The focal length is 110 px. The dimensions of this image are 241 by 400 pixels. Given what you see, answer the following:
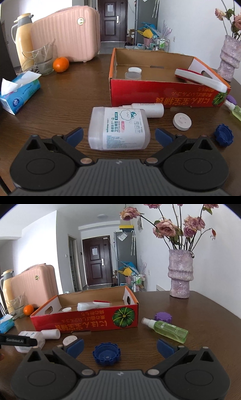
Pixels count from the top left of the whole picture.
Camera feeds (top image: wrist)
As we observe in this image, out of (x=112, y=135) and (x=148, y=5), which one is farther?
(x=148, y=5)

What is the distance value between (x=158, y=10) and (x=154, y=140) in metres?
3.097

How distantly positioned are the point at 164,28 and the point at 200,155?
2.499 meters

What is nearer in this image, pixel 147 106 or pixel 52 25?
pixel 147 106

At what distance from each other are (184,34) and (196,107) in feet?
4.866

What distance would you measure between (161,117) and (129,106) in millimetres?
73

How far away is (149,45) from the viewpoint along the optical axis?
2144 mm

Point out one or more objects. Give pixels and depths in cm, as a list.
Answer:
- box [150, 96]: 21.1 cm
- suitcase [68, 34]: 34.4 cm
- cotton swab container [118, 129]: 14.5 cm
- table [63, 105]: 24.2 cm

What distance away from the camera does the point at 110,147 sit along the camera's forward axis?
13.0 cm

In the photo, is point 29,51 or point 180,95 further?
point 29,51

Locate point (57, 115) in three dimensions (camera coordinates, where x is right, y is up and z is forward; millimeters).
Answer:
(-135, -32, 219)

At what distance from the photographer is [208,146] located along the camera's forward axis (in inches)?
2.56

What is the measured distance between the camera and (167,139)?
0.101m

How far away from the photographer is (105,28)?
387.9 centimetres

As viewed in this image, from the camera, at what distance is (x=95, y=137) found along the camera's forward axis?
5.29 inches

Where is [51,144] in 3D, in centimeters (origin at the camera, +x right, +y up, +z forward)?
(-5.8, -3.7, 7.7)

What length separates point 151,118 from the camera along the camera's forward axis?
21.6 cm

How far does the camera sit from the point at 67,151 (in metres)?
0.066
